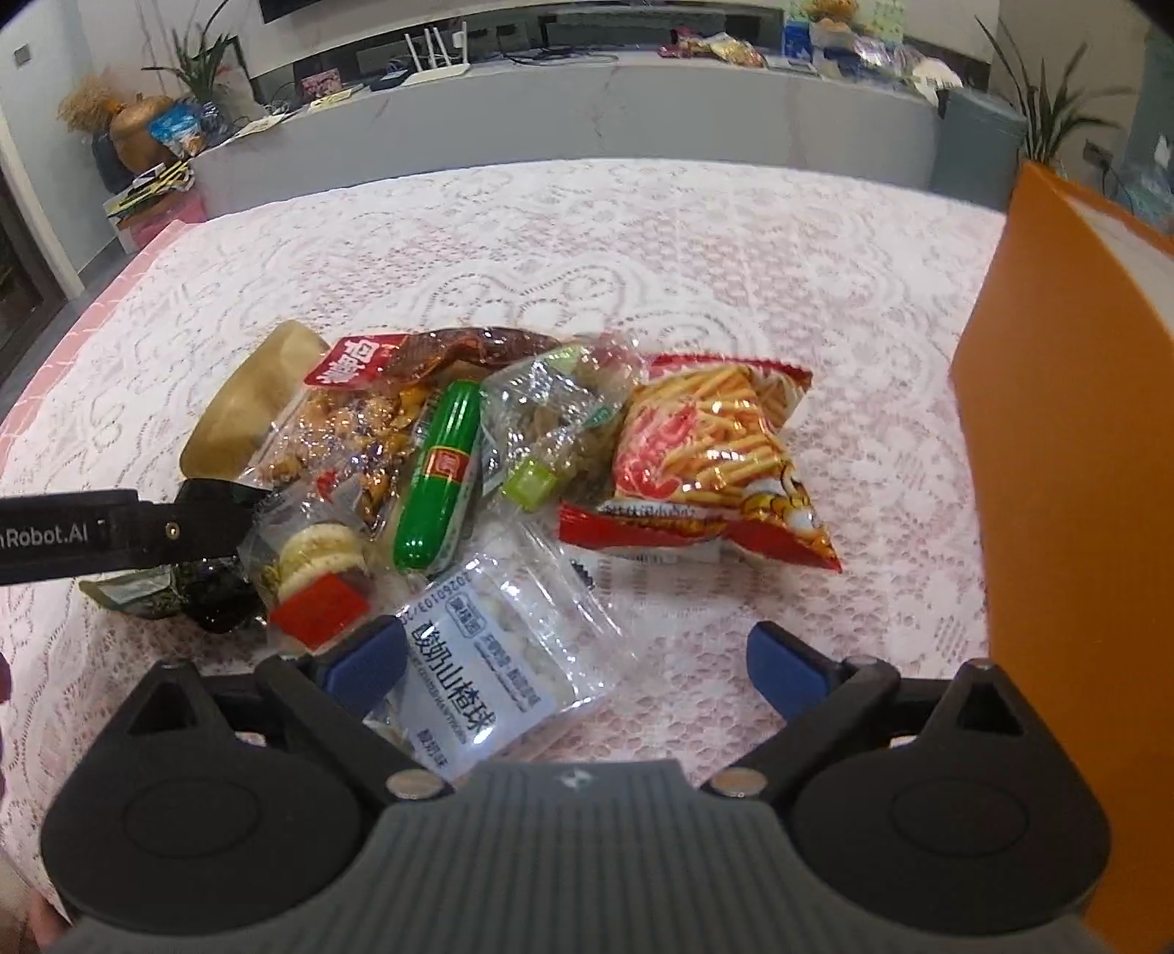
Question: Teleop here, how wide is the green sausage so I can set the jaws, in mm?
Answer: 21 millimetres

